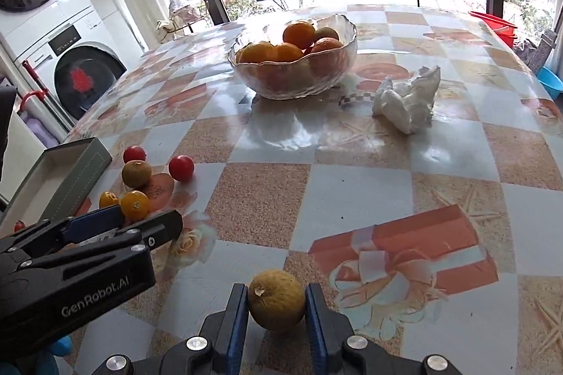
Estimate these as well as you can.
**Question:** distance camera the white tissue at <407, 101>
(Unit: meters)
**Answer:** 0.155

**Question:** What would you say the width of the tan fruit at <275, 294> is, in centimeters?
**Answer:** 2.3

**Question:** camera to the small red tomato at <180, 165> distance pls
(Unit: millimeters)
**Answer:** 190

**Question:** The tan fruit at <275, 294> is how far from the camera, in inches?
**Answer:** 4.1

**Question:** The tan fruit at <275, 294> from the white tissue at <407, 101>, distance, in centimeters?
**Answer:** 15.2

